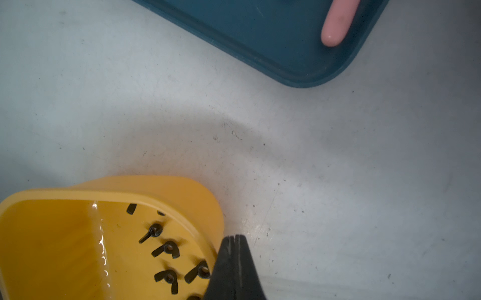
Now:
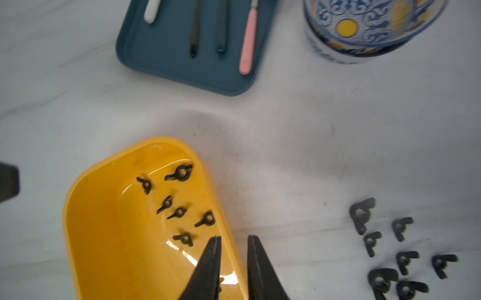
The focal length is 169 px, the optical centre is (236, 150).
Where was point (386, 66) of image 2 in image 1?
out of view
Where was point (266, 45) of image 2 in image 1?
out of view
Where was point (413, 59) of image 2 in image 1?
out of view
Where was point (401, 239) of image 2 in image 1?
out of view
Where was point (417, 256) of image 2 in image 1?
out of view
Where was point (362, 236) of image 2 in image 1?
out of view
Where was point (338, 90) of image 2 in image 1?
out of view
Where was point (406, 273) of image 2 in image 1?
out of view
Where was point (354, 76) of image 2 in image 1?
out of view
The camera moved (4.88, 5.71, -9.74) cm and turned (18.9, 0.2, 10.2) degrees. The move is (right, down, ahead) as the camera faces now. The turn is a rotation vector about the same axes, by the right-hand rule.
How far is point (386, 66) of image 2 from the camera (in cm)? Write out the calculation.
Match in image 1: out of view, so can't triangulate
Depth ≈ 21.2 cm
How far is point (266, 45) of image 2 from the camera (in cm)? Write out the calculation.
Match in image 1: out of view, so can't triangulate
Depth ≈ 23.7 cm
